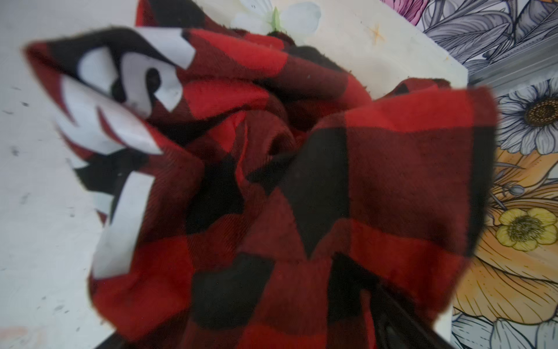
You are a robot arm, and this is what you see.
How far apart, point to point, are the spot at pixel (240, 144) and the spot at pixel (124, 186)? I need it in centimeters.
They're about 5.1 centimetres apart.
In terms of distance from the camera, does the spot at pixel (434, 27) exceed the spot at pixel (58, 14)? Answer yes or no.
yes
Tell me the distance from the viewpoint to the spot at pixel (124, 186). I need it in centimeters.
It's roughly 6.9 centimetres from the lens.
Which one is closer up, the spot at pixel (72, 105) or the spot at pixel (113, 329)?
Pretty sure it's the spot at pixel (72, 105).
